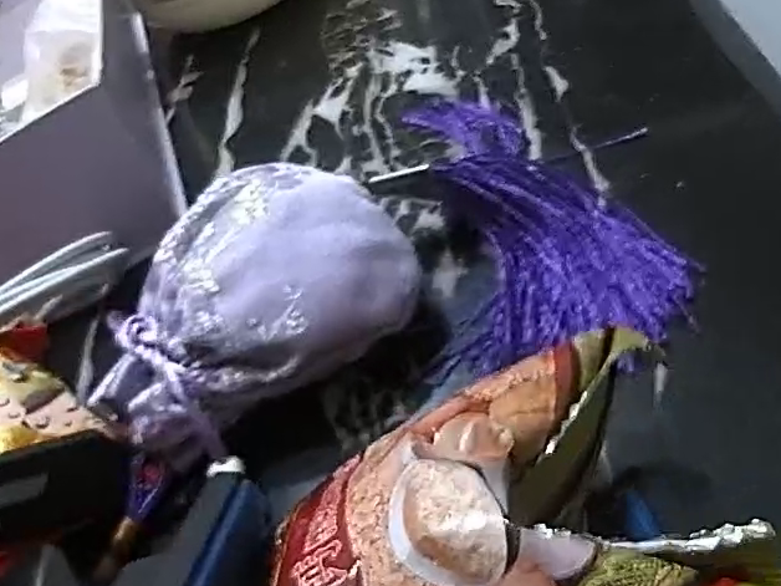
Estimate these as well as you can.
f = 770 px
Query: Would pushing the snack packet seen at (438, 561) to the left, as seen from the camera, move it toward the lilac pouch?
1. yes
2. no
Result: 1
Query: Would a person facing the camera see the snack packet seen at (438, 561) to the left of the lilac pouch?
1. no
2. yes
Result: 2
